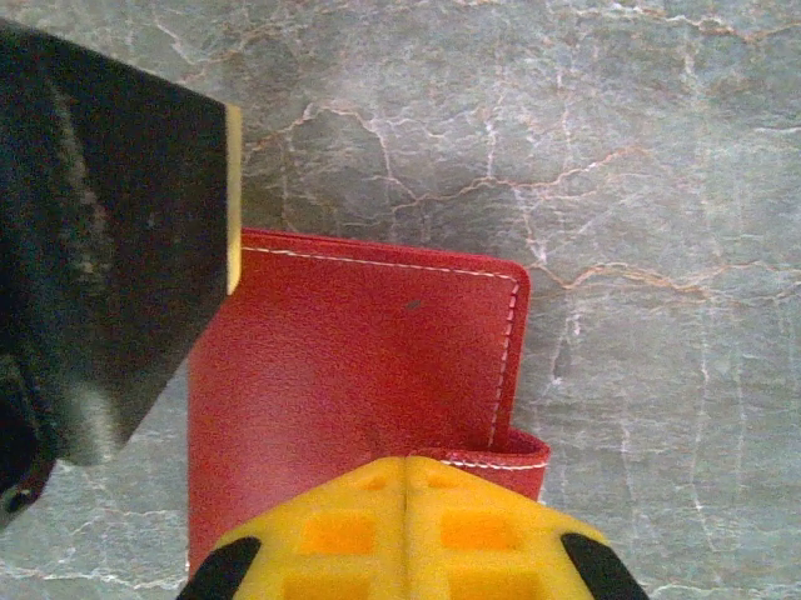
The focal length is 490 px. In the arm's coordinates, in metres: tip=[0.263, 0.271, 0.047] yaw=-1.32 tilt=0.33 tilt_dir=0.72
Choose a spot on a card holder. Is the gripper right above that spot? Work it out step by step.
Card holder: pixel (363, 364)
Where the gripper would land: (418, 438)
Gap right in the image ≈ -0.012 m
Gap up in the image ≈ 0.017 m
Image right, in the arm's axes = (cos(yaw), sin(yaw)) = (cos(-1.32), sin(-1.32)) = (0.248, -0.969)
Image up, in the arm's axes = (-sin(yaw), cos(yaw)) = (0.969, 0.248)
Move = gap right × image right + gap up × image up = -0.012 × (0.248, -0.969) + 0.017 × (0.969, 0.248) = (0.013, 0.016) m
New position = tip + move = (0.263, 0.271) + (0.013, 0.016) = (0.276, 0.287) m
Distance to move = √(0.013² + 0.016²) = 0.021 m
Lined up (within 0.02 m)? 0.021 ≥ 0.02, so no
